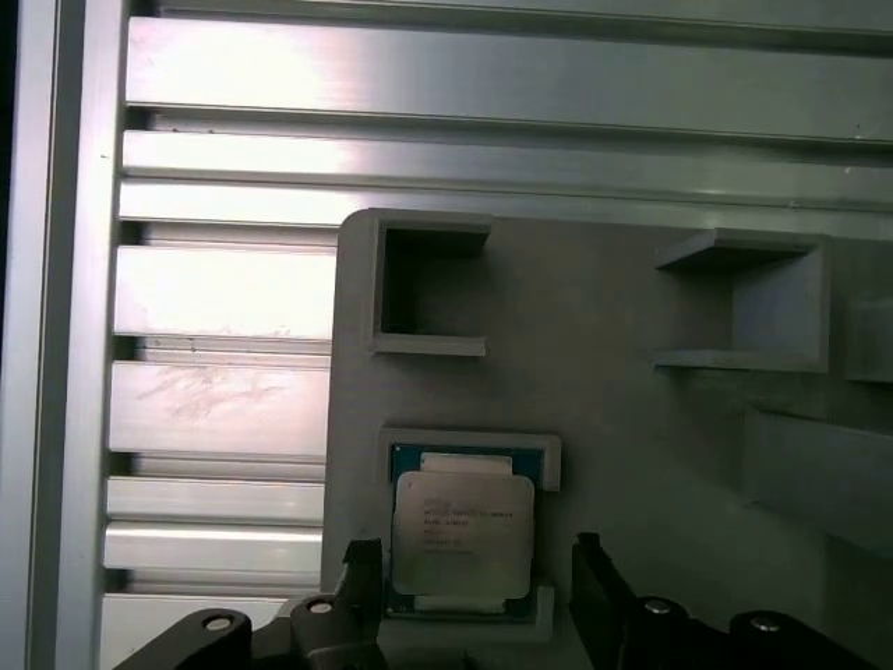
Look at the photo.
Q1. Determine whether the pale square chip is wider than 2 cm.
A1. Yes.

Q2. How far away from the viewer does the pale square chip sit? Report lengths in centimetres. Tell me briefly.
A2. Along the camera's viewing axis, the pale square chip is 16.9 cm out.

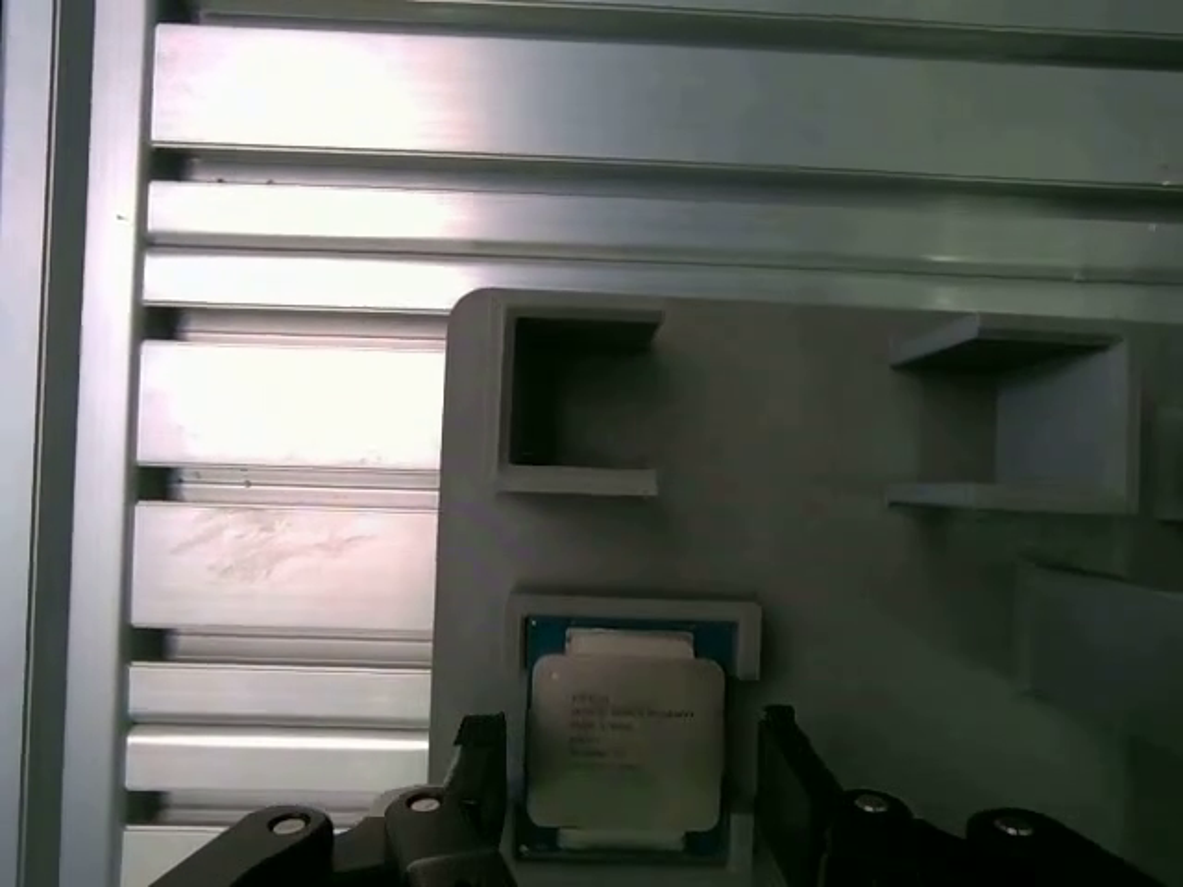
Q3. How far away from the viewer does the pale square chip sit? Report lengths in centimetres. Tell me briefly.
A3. Along the camera's viewing axis, the pale square chip is 16.0 cm out.

